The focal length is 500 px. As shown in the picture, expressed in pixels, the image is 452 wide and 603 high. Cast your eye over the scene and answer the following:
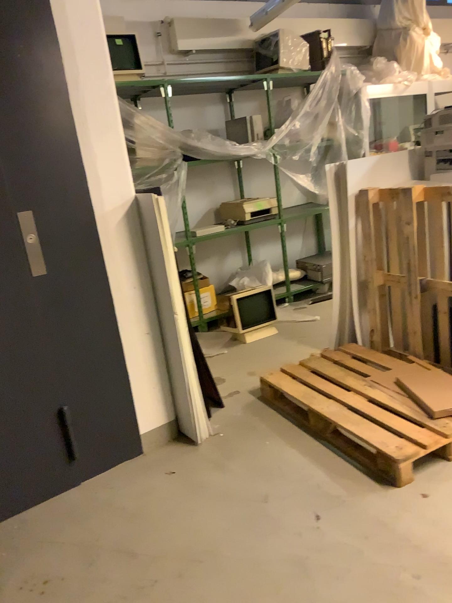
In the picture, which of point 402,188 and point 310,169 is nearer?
point 402,188

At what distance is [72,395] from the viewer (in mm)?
2539

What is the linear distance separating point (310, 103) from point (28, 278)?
349 centimetres

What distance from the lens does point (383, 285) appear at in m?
3.38

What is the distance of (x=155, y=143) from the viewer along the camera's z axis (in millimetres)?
4023

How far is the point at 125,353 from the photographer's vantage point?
267cm

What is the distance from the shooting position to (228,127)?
468 centimetres

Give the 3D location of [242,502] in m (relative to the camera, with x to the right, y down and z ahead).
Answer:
(0.08, 0.95, 2.31)

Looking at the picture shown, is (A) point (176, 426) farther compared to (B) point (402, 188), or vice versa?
(B) point (402, 188)

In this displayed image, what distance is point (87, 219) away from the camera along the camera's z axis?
2457 mm

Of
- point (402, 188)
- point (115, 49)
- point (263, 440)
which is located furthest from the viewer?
point (115, 49)

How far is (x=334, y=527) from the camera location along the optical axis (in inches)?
81.0

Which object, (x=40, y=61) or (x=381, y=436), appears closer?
(x=40, y=61)

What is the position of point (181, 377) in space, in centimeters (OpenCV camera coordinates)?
(-24, 45, 276)

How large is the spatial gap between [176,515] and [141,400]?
27.6 inches

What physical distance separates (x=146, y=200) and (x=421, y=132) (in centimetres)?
203

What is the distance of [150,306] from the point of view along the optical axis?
2.71 meters

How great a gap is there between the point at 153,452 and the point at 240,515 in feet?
2.46

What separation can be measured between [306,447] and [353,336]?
3.98 feet

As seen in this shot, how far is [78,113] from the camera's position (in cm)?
235

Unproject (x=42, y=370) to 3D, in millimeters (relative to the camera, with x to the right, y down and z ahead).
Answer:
(-886, 364, 2430)

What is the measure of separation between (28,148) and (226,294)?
2643 mm

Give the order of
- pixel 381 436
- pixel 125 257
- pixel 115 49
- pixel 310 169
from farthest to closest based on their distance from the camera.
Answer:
pixel 310 169 → pixel 115 49 → pixel 125 257 → pixel 381 436
